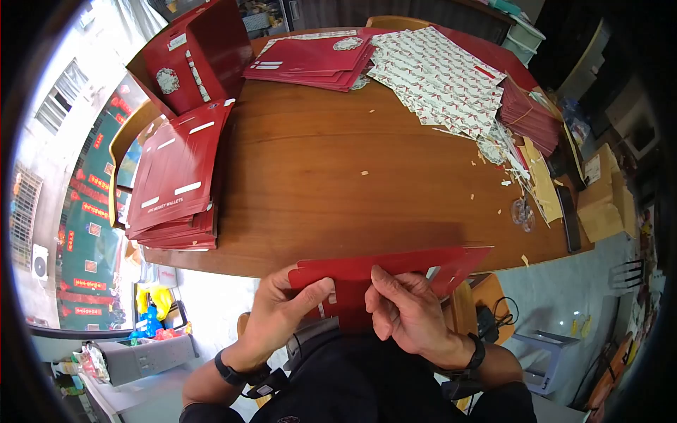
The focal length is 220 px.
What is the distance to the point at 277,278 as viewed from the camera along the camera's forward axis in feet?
0.764

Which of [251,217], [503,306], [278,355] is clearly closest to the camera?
[251,217]

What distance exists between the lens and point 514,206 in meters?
0.301

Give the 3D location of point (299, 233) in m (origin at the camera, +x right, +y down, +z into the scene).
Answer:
(-0.060, 0.019, 0.311)

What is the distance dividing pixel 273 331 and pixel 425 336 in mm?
170

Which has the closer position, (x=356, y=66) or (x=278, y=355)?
(x=356, y=66)

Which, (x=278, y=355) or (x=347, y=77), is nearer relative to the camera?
(x=347, y=77)

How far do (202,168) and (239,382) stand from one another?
12.56 inches

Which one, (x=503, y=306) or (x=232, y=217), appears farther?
(x=503, y=306)

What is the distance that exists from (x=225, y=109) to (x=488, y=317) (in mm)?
873

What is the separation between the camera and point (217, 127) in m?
0.307

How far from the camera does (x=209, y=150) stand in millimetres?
287

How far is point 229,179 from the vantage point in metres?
0.338

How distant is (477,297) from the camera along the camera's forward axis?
546 mm

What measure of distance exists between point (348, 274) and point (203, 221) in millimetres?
220

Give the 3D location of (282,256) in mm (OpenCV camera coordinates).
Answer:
(-85, 51, 305)

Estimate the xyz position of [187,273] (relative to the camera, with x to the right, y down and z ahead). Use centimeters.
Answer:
(-95.9, 33.0, 107.9)

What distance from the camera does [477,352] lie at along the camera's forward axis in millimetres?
214

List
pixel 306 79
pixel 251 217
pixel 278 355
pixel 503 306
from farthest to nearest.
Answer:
pixel 278 355
pixel 503 306
pixel 306 79
pixel 251 217

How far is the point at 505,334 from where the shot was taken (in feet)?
1.576

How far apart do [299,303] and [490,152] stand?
423 millimetres

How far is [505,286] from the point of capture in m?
0.909

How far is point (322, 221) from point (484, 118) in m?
0.381
